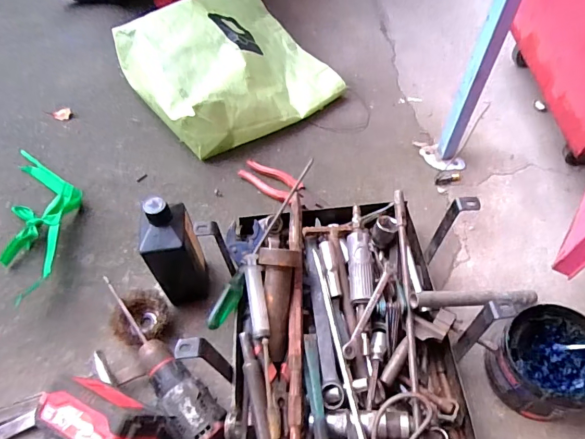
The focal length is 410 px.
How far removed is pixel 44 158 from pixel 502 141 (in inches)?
31.82

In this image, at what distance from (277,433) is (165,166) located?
479 mm

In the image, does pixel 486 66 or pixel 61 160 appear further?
pixel 61 160

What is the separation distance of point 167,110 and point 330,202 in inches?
12.24

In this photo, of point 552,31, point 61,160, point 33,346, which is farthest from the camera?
point 61,160

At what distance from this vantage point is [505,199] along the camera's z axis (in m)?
0.69

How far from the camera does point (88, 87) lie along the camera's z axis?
803mm

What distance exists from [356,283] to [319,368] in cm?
11.6

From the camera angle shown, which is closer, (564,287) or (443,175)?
(564,287)

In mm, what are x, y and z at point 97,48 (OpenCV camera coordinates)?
(-400, -351, 859)

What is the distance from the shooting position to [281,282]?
1.728ft

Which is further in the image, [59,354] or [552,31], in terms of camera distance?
[552,31]

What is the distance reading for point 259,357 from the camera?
19.51 inches

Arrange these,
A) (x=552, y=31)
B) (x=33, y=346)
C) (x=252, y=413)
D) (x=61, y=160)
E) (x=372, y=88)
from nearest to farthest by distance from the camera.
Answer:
(x=252, y=413)
(x=33, y=346)
(x=552, y=31)
(x=61, y=160)
(x=372, y=88)

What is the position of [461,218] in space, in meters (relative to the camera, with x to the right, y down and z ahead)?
(0.279, -0.001, 0.673)

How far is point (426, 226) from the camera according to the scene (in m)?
0.66

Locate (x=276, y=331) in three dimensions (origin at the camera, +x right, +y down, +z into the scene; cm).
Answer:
(-2.0, 13.9, 51.5)

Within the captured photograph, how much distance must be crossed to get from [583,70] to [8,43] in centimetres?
104.8

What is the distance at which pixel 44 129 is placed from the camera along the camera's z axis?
0.75m

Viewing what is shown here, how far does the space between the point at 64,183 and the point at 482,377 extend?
690 millimetres

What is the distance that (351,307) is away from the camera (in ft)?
1.78

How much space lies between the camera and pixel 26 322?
560mm

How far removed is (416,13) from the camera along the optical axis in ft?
3.17
